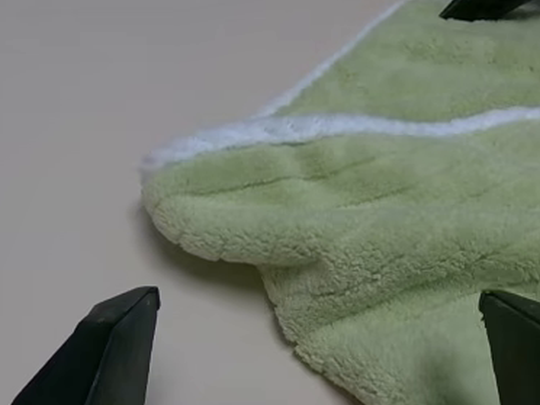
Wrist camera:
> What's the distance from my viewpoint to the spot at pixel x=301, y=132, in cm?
approximately 19.5 centimetres
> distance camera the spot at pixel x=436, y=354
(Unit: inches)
approximately 6.0 inches
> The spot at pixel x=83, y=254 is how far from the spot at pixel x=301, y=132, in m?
approximately 0.086 metres
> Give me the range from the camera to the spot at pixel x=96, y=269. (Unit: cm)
approximately 19.3 centimetres
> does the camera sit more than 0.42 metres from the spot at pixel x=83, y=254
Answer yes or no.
no
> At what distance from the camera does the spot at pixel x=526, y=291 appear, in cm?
approximately 16.0 centimetres
